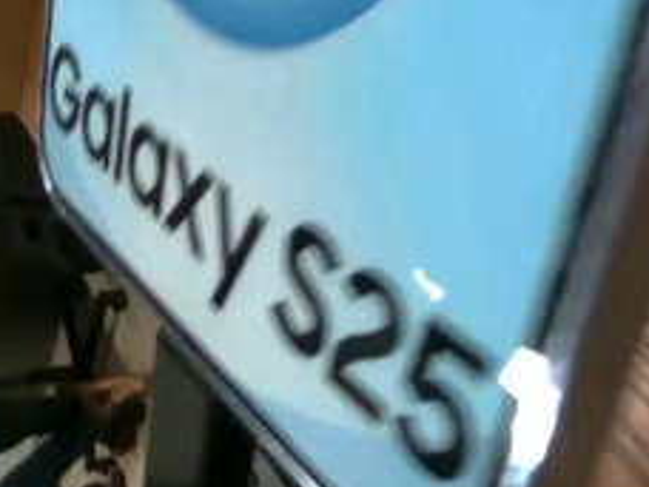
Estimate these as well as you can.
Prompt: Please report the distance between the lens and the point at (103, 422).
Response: Approximately 2615 millimeters.

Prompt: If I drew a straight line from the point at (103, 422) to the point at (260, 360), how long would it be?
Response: Approximately 2673 millimeters.

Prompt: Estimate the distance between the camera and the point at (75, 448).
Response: Approximately 2620 millimeters.

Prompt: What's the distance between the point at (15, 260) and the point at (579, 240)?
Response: Approximately 2723 millimeters.

